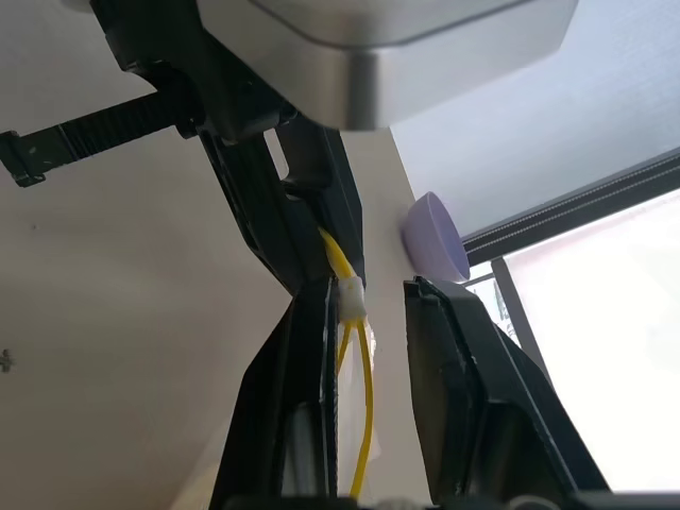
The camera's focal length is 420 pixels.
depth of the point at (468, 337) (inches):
2.7
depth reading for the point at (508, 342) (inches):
2.7
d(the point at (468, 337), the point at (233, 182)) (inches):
2.9
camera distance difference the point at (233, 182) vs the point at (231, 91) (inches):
1.0
